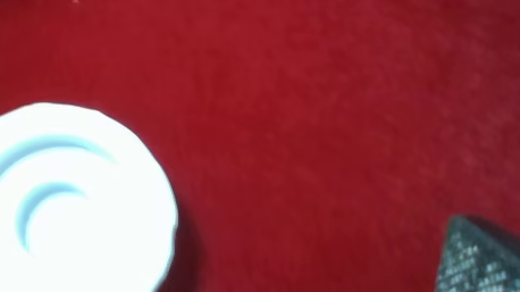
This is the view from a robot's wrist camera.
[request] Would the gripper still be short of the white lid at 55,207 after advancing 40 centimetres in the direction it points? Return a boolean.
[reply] false
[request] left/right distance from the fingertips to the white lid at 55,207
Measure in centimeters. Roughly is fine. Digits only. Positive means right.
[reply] -4
